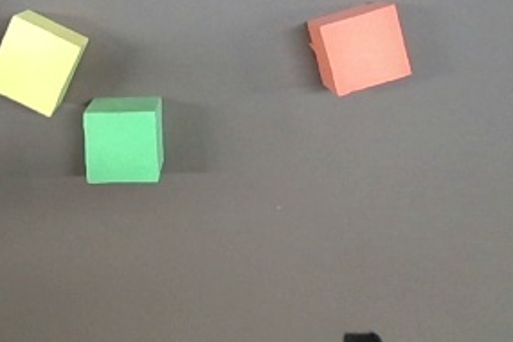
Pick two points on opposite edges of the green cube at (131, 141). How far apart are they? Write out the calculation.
Actual size ≈ 6.4 cm
Endpoints: (83, 141), (162, 141)
Size in the image = 162 - 83 = 79 px
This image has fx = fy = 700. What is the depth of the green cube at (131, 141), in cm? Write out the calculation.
Depth = focal length × actual size / size in the image = 700 × 6.4 / 79 = 56.7 cm
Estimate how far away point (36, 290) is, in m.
0.654
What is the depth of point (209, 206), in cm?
63.7
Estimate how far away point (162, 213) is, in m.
0.639
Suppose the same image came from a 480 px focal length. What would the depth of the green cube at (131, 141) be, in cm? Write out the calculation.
Depth = focal length × actual size / size in the image = 480 × 6.4 / 79 = 38.9 cm
